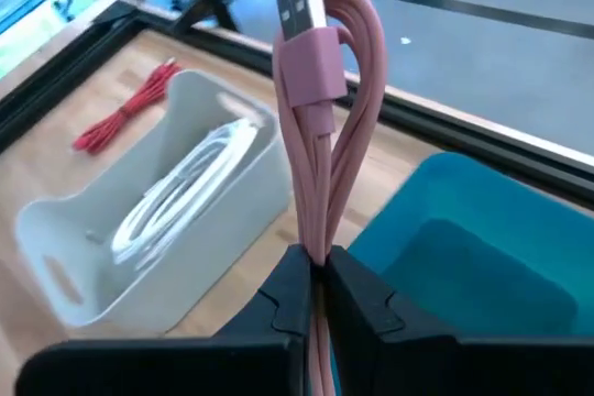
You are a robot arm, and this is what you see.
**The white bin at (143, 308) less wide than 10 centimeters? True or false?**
false

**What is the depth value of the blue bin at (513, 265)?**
approx. 23.3 centimeters

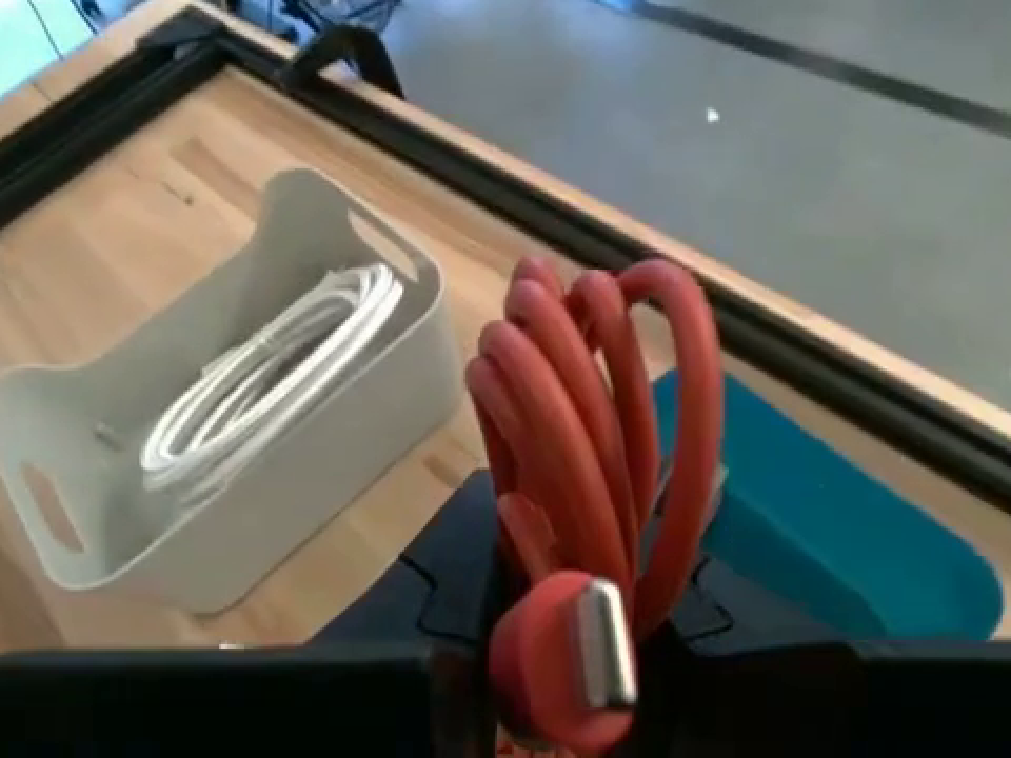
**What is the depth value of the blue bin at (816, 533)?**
approx. 26.9 centimeters

